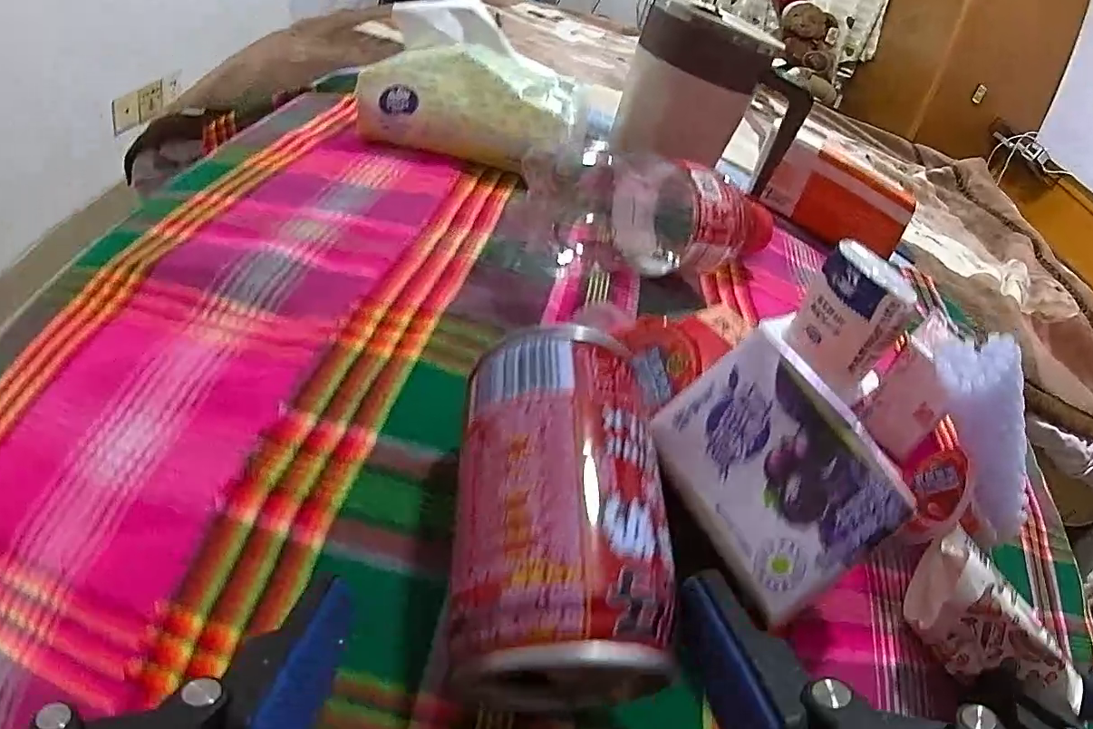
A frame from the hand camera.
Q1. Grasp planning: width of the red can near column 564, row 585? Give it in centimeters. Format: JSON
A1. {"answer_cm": 4.4}

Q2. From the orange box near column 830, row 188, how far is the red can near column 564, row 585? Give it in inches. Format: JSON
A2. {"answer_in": 15.4}

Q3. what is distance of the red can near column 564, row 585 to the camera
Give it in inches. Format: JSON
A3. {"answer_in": 3.9}

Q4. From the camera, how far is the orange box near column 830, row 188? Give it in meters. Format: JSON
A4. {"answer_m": 0.337}

